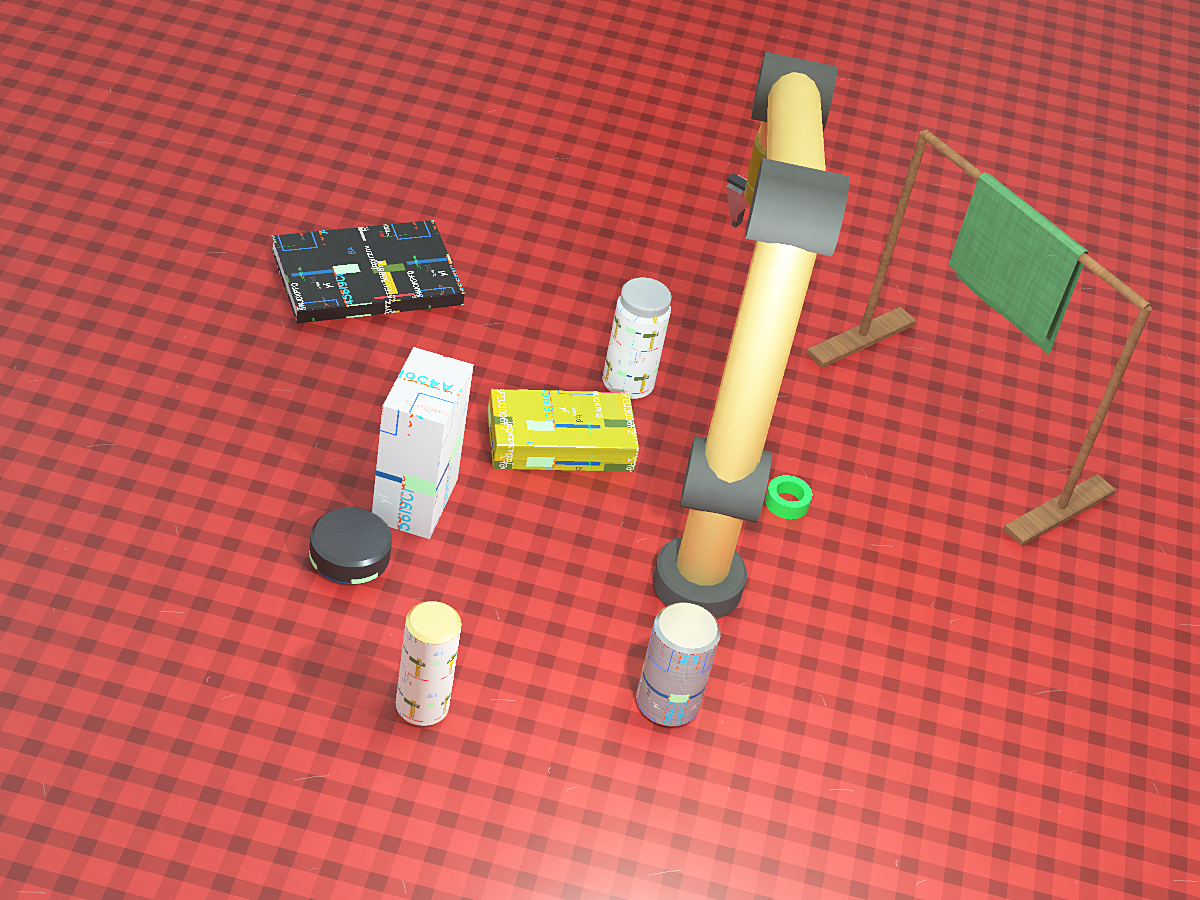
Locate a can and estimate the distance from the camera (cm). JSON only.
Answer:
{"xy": [678, 664], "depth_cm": 206.5}

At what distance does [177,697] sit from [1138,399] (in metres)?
1.237

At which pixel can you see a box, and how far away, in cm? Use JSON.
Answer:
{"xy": [421, 441], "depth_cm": 217.6}

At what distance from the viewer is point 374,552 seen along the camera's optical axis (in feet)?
7.216

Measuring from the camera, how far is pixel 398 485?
2228mm

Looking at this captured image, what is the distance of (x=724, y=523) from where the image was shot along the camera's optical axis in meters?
2.167

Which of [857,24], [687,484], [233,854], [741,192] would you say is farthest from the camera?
[857,24]

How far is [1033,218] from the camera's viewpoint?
7.531 ft

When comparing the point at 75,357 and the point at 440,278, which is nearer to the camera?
the point at 75,357

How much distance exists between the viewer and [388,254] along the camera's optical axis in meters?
2.566

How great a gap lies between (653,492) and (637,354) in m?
0.164

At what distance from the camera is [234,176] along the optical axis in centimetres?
266.0

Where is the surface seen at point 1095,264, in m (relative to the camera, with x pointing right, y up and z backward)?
(0.527, 0.197, -2.255)

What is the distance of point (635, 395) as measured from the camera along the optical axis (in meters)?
2.463

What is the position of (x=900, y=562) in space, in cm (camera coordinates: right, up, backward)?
(33.3, -12.5, -234.8)

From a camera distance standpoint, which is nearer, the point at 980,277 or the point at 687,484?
the point at 687,484

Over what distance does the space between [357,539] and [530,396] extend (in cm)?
29.8

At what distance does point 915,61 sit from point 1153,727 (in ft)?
3.956

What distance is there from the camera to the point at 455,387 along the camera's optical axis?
7.185ft
